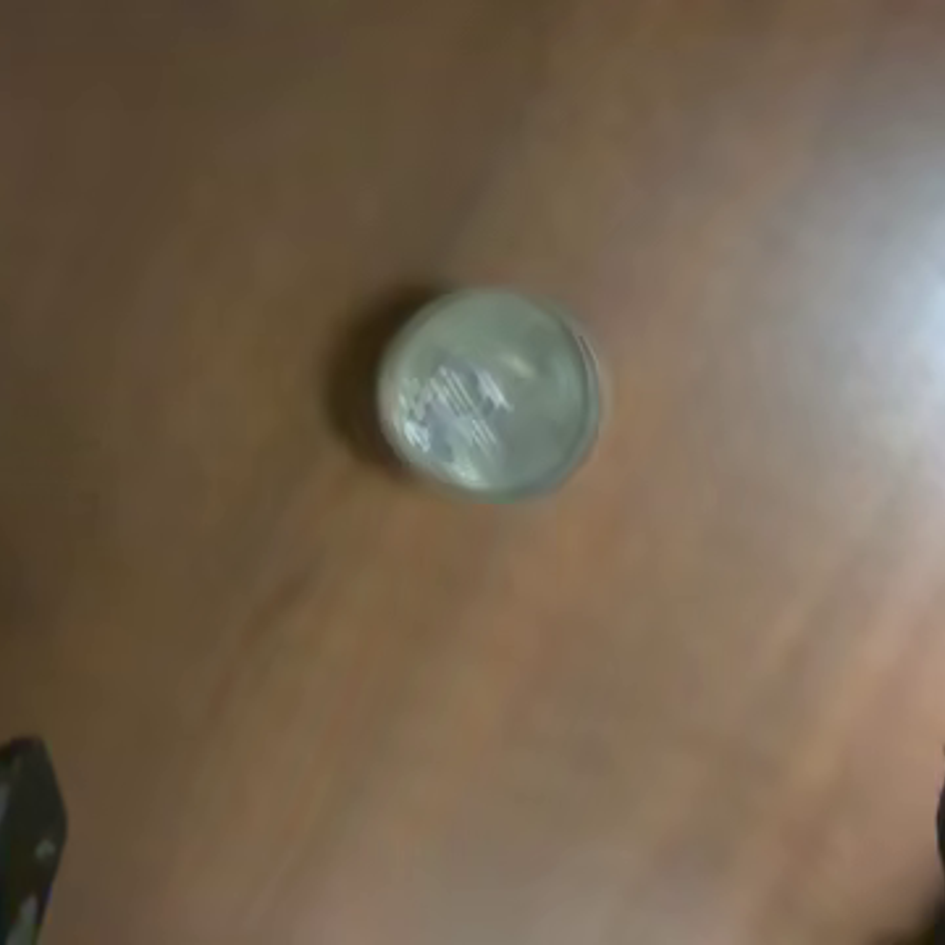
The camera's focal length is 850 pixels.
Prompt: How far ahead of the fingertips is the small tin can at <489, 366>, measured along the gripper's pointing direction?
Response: 21.7 centimetres

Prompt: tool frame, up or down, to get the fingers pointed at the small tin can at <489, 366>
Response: down

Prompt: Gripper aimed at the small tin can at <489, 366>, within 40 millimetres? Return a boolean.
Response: true

